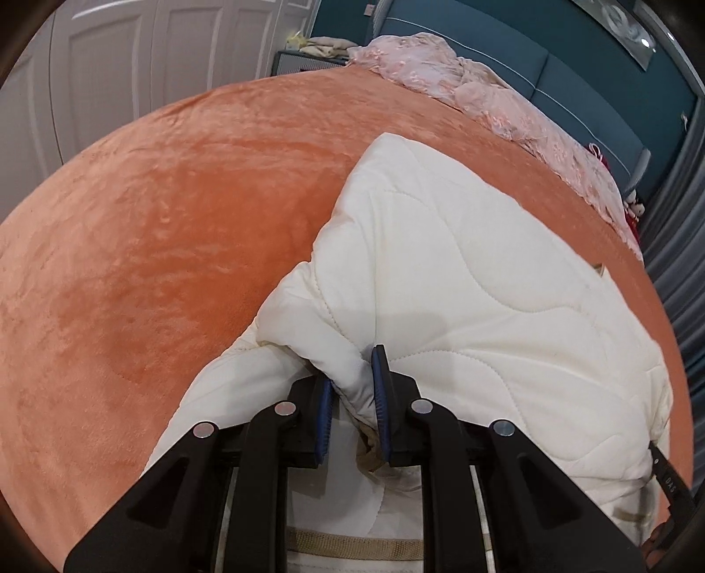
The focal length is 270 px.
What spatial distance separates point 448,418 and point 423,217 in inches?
4.78

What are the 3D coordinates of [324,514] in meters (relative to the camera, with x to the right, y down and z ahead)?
(-0.010, 0.083, 0.073)

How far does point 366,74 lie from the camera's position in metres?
0.77

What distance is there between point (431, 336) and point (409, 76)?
1.08m

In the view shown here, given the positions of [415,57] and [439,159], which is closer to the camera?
[439,159]

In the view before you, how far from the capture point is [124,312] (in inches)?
4.04

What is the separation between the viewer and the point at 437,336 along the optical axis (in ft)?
0.43

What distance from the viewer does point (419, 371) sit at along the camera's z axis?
11.8 cm

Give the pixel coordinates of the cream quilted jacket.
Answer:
(463, 273)

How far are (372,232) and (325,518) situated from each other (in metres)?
0.14

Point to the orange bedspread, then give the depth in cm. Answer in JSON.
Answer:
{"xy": [154, 229], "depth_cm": 13.7}

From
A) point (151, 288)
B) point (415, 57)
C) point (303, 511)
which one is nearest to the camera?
point (303, 511)

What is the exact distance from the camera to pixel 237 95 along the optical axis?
0.31m

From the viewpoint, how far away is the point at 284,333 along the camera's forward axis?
0.10m

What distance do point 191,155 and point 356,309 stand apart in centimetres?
20.8

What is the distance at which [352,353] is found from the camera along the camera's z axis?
0.10m

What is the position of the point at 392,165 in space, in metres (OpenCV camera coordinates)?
(0.028, -0.084, 0.176)

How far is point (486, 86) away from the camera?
2.645 ft
